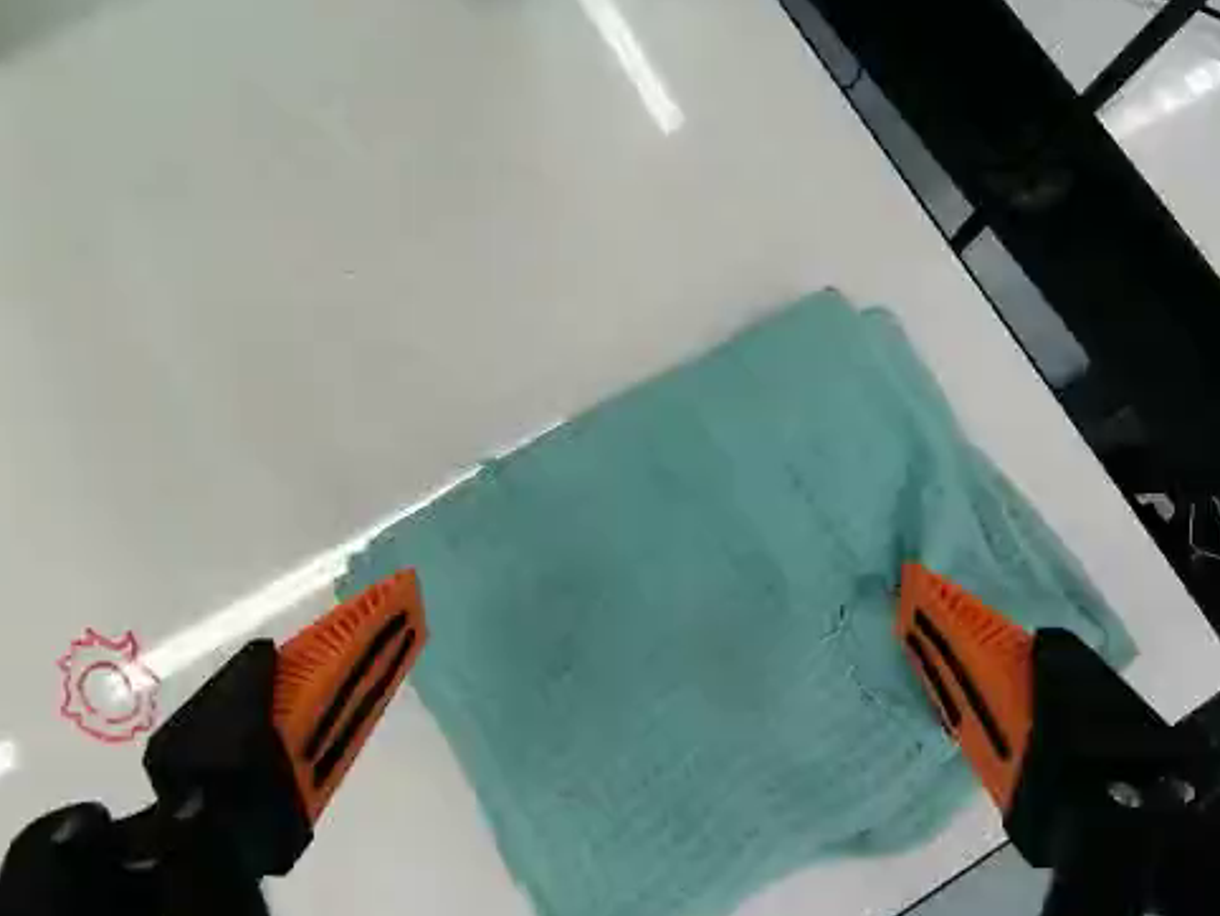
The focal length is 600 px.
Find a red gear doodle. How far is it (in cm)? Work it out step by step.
Position in the image: (110, 687)
Endpoints: (108, 636), (108, 742)
Size in the image = 742 - 636 = 106 px
True size ≈ 4.3 cm
Distance from the camera = focal length × true size / size in the image = 600 × 4.3 / 106 = 24.3 cm
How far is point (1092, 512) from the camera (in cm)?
25.5
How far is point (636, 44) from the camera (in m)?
0.283
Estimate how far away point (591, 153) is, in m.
0.276
